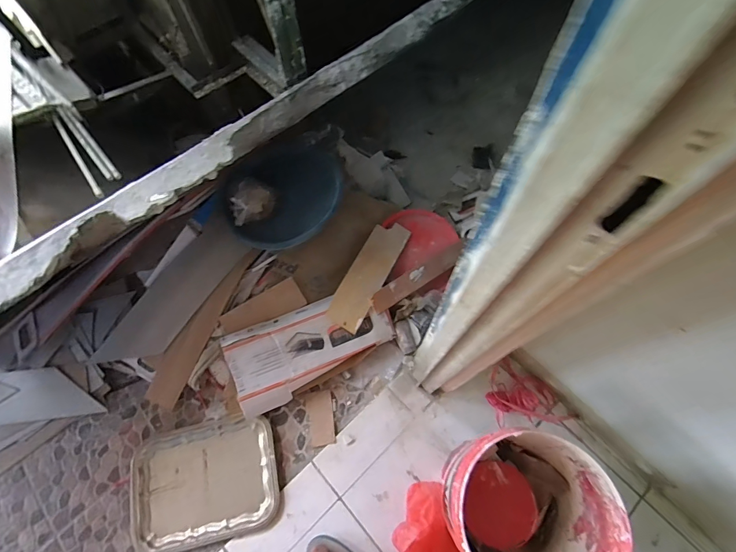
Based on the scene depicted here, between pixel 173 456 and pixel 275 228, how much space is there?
0.738m

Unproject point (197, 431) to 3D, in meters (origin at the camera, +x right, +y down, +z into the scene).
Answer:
(-0.512, 0.465, 1.099)

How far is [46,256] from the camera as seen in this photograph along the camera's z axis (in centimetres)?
83.6

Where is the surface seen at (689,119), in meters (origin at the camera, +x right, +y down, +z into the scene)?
(0.147, -0.072, 0.168)

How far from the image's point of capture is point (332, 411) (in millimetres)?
1122

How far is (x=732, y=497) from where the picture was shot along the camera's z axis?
76.6cm

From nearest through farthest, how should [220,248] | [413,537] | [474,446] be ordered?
[474,446] < [413,537] < [220,248]

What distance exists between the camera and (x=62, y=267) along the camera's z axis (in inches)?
33.99

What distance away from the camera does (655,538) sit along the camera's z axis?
970 mm

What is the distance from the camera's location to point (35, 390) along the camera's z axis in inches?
45.04

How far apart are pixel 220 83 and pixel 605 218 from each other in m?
2.365

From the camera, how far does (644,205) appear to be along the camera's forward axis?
216mm

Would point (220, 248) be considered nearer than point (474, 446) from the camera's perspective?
No

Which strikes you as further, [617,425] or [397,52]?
[397,52]

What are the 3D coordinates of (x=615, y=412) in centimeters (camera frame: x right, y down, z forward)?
(61.3, 33.8, 90.7)

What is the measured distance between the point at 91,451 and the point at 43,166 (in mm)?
1479

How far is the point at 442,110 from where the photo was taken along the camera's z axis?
59.99 inches

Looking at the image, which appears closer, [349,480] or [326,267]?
[349,480]

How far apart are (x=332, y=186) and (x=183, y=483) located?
976 millimetres

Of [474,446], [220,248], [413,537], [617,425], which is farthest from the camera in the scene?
[220,248]

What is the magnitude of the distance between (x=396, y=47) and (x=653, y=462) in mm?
1355

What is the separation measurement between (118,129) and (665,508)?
308.7cm

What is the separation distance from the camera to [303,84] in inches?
42.17
